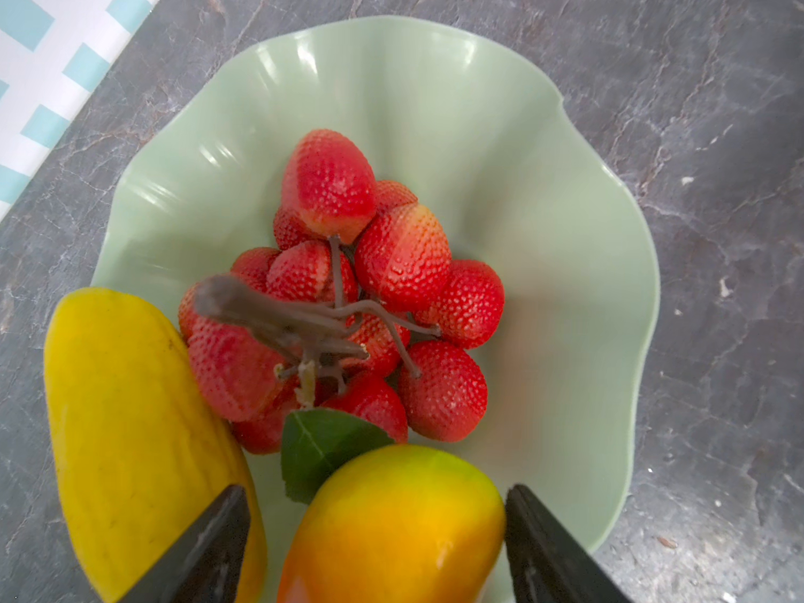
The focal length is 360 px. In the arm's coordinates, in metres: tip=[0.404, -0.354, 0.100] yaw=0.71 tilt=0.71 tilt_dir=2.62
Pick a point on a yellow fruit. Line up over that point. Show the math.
Yellow fruit: pixel (147, 453)
Going straight down, the gripper lands at: (370, 509)
Gap right in the picture: about -0.065 m
Gap up in the picture: about 0.011 m
Picture right, in the arm's axes = (cos(yaw), sin(yaw)) = (cos(0.71), sin(0.71)) = (0.758, 0.652)
Picture up, in the arm's axes = (-sin(yaw), cos(yaw)) = (-0.652, 0.758)
Move = gap right * picture right + gap up * picture up = -0.065 * (0.758, 0.652) + 0.011 * (-0.652, 0.758) = (-0.056, -0.034) m
New position = tip + move = (0.404, -0.354) + (-0.056, -0.034) = (0.348, -0.388) m
Distance to move = sqrt((-0.056)^2 + (-0.034)^2) = 0.066 m
Already lined up (within 0.02 m)? 0.066 >= 0.02, so no
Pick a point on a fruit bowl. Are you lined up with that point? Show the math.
Fruit bowl: pixel (450, 112)
Going straight down, the gripper lands at: (370, 509)
Gap right in the picture: about 0.024 m
Gap up in the picture: about 0.137 m
Picture right, in the arm's axes = (cos(yaw), sin(yaw)) = (cos(0.71), sin(0.71)) = (0.758, 0.652)
Picture up, in the arm's axes = (-sin(yaw), cos(yaw)) = (-0.652, 0.758)
Move = gap right * picture right + gap up * picture up = 0.024 * (0.758, 0.652) + 0.137 * (-0.652, 0.758) = (-0.071, 0.119) m
New position = tip + move = (0.404, -0.354) + (-0.071, 0.119) = (0.333, -0.235) m
Distance to move = sqrt((-0.071)^2 + 0.119^2) = 0.139 m
Lined up (within 0.02 m)? 0.139 >= 0.02, so no
